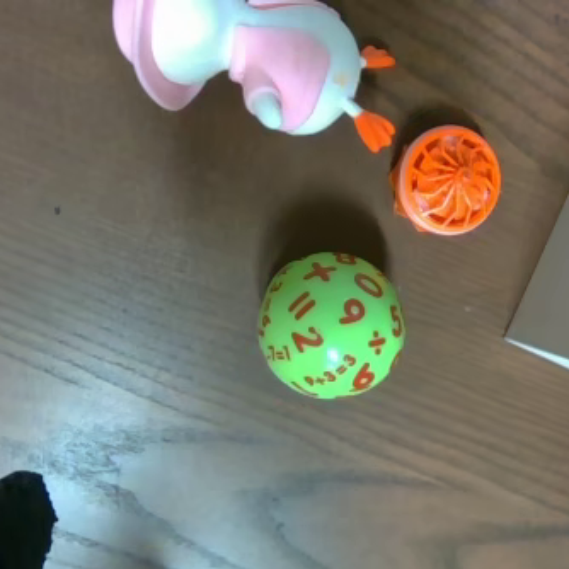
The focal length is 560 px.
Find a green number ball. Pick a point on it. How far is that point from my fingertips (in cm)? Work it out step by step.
Where the fingertips would meet: at (297, 503), depth ≈ 9.5 cm
Green number ball: at (331, 329), depth ≈ 22.1 cm
Ahead = object depth − fingertip depth = 22.1 − 9.5 = 12.6 cm
Right of the fingertips ≈ 1.2 cm
Down from the fingertips ≈ -2.5 cm
Distance = √(ahead² + right² + down²) = √(12.6² + 1.2² + (-2.5)²) = 12.9 cm
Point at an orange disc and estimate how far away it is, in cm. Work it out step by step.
Pixel: (445, 176)
Opposite edges: (415, 223), (481, 138)
Size in pixels = √((481 − 415)² + (223 − 138)²) = 108 px
Real size ≈ 5.2 cm
Depth = focal length × real size / size in pixels = 560 × 5.2 / 108 = 27.0 cm
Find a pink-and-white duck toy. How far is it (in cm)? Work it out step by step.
Pixel: (278, 41)
Opposite edges: (114, 29), (358, 78)
Size in pixels = √((358 − 114)² + (78 − 29)²) = 249 px
Real size ≈ 10.1 cm
Depth = focal length × real size / size in pixels = 560 × 10.1 / 249 = 22.7 cm
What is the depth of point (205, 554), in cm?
29.1
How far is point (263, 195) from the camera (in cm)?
27.4
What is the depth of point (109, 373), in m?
0.270
